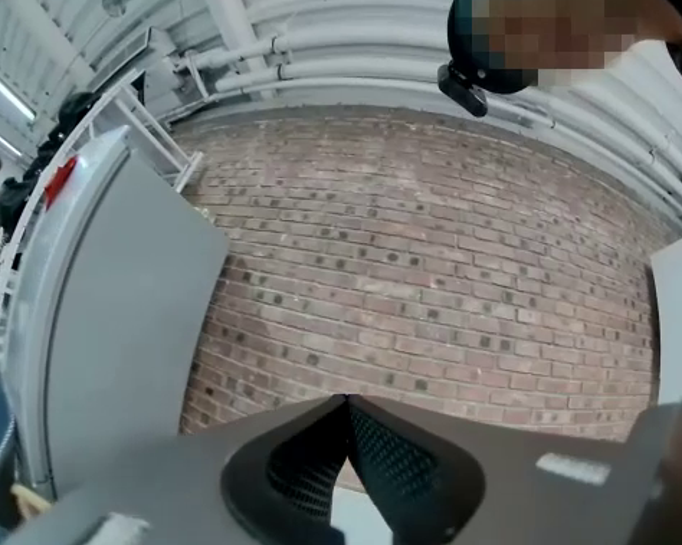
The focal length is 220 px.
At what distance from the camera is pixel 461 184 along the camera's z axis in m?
0.824

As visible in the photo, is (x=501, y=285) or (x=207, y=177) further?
(x=207, y=177)

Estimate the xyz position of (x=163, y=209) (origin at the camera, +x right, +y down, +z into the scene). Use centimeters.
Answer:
(-46.3, -17.5, 47.4)

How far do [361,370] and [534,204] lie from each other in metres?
0.999

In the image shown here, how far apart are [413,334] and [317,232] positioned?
0.503 meters

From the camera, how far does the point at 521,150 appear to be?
0.871 meters

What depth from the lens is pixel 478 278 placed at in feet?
2.240

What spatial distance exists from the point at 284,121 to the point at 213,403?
1443 mm

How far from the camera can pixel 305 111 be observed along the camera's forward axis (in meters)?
1.138

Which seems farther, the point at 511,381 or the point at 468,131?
the point at 468,131

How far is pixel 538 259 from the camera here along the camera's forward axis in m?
0.672

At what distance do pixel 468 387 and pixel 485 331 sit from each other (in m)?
0.190

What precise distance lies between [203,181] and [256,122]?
1.638ft

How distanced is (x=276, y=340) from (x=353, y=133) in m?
1.019

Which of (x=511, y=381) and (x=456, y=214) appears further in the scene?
(x=456, y=214)

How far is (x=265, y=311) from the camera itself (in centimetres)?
74.0

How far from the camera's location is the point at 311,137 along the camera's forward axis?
103.3cm

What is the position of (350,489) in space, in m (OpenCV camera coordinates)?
(0.028, 0.674, 0.491)

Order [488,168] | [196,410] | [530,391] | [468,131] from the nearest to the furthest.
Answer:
[530,391], [196,410], [488,168], [468,131]

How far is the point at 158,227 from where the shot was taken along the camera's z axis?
1.547 ft

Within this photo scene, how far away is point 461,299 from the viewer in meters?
0.666

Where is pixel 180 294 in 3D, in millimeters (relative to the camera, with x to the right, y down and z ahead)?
(-488, 58, 575)

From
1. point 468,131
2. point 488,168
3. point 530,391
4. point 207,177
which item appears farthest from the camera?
point 207,177
